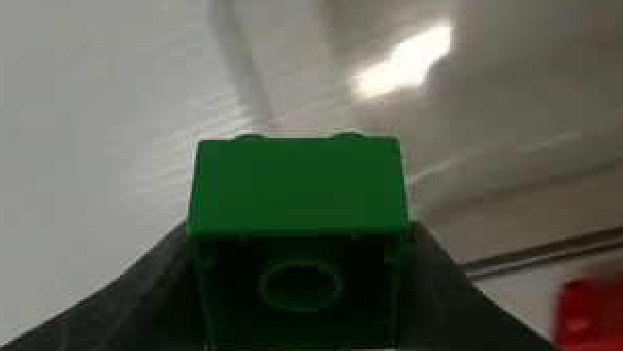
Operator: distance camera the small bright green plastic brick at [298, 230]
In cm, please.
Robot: approx. 12.5 cm
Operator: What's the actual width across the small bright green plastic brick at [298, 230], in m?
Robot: approx. 0.034 m
